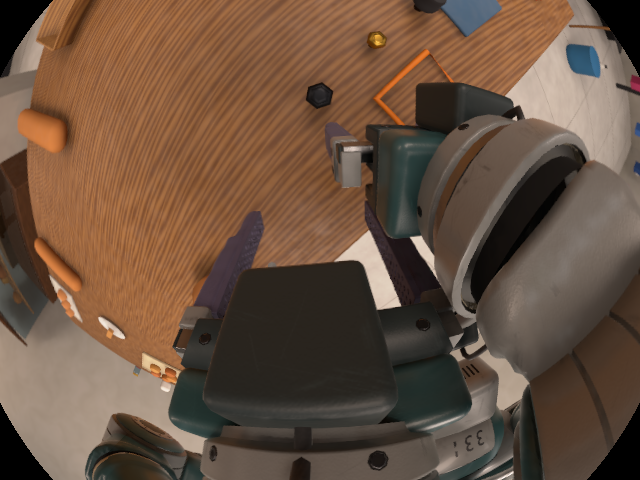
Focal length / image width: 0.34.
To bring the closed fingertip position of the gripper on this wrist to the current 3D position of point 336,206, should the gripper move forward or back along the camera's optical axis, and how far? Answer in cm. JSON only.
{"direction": "forward", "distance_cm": 36.5}

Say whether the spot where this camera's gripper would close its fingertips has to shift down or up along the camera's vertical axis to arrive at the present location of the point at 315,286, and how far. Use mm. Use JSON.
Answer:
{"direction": "down", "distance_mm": 30}

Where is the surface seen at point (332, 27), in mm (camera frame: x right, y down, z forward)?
(25, -433, 289)

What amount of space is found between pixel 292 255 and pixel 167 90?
56.2cm

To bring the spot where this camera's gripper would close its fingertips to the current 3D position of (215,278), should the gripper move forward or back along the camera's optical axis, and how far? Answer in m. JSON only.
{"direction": "back", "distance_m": 0.070}

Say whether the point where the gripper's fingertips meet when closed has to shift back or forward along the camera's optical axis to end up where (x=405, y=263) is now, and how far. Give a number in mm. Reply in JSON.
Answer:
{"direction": "back", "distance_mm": 71}

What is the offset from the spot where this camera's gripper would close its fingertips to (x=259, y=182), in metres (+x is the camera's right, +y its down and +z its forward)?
(-0.138, -0.117, 0.321)

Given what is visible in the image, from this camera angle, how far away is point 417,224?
0.075 meters

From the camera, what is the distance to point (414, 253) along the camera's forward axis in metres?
0.101

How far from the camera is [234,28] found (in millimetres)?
273

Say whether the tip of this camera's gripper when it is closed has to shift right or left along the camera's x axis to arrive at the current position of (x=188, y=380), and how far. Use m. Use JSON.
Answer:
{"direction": "left", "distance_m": 0.031}

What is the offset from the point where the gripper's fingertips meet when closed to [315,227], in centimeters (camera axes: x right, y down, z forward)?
(-0.6, -1.3, 39.9)

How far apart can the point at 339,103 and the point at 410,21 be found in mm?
274

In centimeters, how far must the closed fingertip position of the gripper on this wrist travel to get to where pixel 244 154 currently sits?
37.0

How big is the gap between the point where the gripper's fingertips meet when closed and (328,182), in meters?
0.349

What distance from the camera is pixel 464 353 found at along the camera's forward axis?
0.088 m

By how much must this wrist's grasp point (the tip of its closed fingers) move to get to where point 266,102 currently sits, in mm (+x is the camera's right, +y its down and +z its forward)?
(-107, -270, 216)

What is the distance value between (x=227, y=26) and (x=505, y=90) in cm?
70.2

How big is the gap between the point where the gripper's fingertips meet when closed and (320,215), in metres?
0.381

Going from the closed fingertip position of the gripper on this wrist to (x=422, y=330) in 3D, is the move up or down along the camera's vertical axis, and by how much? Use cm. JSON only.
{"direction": "down", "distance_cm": 4.6}
